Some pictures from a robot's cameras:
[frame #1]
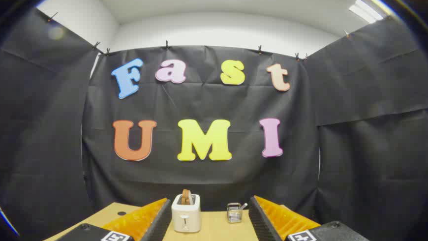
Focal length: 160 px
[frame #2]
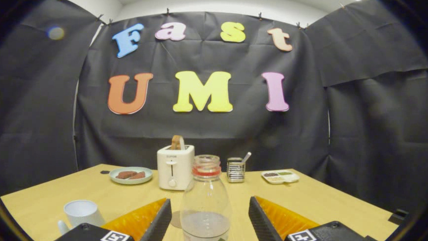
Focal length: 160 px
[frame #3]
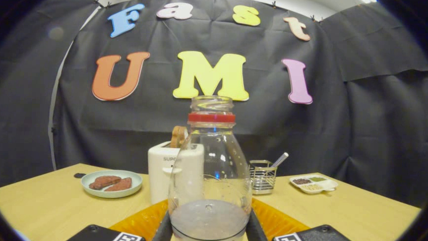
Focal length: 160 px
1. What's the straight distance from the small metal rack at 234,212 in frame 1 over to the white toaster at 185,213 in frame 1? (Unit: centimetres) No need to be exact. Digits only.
25
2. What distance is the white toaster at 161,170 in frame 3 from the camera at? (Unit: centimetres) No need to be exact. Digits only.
29
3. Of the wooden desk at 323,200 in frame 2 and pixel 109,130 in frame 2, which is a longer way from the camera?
pixel 109,130 in frame 2
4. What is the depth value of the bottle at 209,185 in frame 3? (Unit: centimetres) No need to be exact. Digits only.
9
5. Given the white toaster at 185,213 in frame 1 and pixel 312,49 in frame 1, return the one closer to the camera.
white toaster at 185,213 in frame 1
